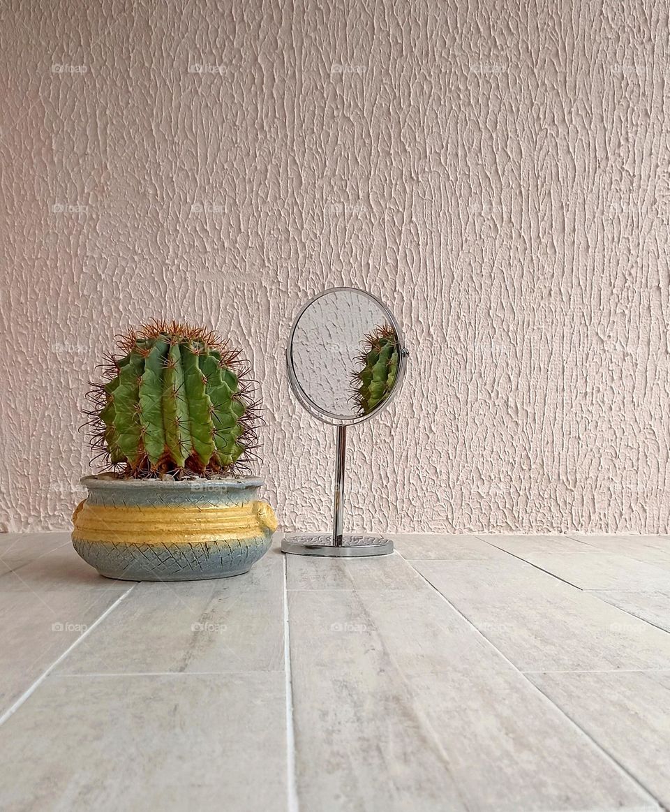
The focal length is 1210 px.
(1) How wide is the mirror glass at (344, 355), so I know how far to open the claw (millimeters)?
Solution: ~165 mm
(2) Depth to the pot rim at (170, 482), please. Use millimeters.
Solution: ~1231 mm
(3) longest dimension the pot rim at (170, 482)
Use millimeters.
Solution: ~188 mm
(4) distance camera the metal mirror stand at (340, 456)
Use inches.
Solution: ~59.4 in
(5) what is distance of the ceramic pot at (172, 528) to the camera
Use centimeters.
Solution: ~122.6 cm
